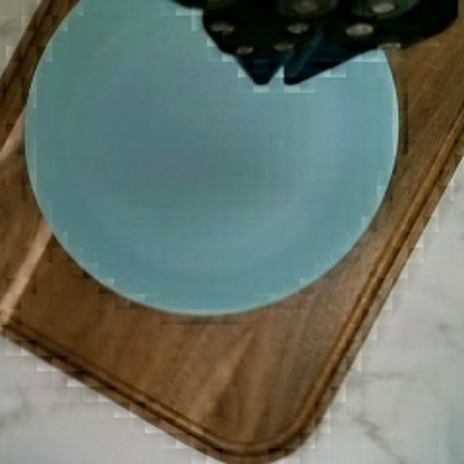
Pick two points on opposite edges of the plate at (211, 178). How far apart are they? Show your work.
Real size: about 24.9 cm
Opposite edges: (25, 121), (378, 207)
Apparent size = sqrt((378 - 25)^2 + (207 - 121)^2) = 363 px
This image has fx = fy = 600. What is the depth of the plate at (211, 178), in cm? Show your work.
Depth = focal length * real size / apparent size = 600 * 24.9 / 363 = 41.2 cm
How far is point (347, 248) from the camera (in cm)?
39.0
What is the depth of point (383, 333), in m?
0.415
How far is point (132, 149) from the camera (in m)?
0.430
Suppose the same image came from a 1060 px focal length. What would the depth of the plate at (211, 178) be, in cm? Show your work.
Depth = focal length * real size / apparent size = 1060 * 24.9 / 363 = 72.7 cm
